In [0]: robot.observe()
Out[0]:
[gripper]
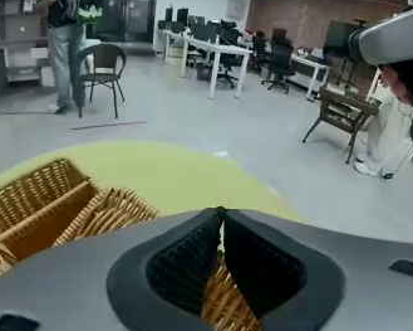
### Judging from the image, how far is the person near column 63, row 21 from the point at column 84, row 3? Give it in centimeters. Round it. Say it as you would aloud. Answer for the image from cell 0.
twenty-nine centimetres

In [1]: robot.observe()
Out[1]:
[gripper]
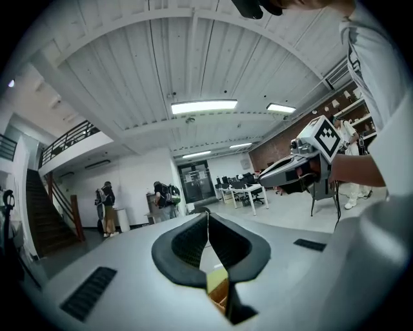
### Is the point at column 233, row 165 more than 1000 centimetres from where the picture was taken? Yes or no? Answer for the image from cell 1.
no

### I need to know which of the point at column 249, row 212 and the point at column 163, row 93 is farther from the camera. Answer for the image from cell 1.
the point at column 249, row 212

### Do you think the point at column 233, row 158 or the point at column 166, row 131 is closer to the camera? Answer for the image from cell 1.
the point at column 166, row 131

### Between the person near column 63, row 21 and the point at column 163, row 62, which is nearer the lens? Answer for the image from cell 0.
the person near column 63, row 21

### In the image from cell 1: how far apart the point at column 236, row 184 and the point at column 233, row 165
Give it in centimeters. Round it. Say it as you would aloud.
two hundred thirty-one centimetres

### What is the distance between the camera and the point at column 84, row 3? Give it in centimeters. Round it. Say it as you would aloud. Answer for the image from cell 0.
one hundred thirteen centimetres

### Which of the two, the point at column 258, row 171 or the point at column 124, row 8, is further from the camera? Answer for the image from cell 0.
the point at column 124, row 8

